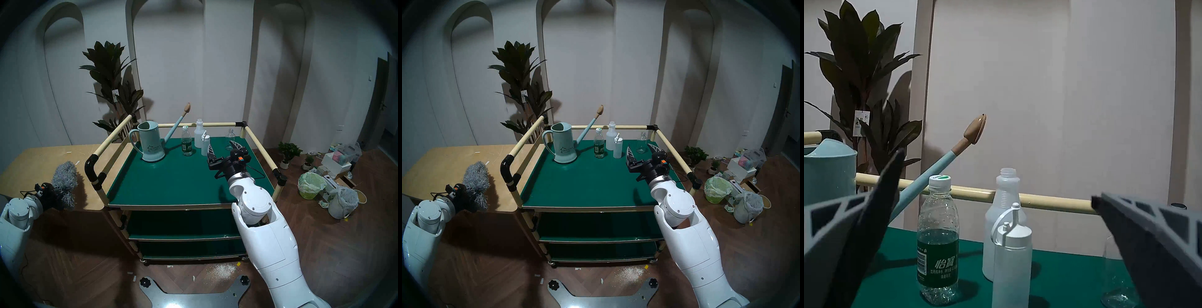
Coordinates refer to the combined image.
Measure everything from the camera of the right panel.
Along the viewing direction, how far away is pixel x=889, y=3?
1.49 m
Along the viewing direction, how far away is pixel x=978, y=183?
1.70 m
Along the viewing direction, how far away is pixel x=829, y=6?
1.74 m
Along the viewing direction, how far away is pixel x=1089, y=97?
1.38 m
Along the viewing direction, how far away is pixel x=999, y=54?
1.62 m
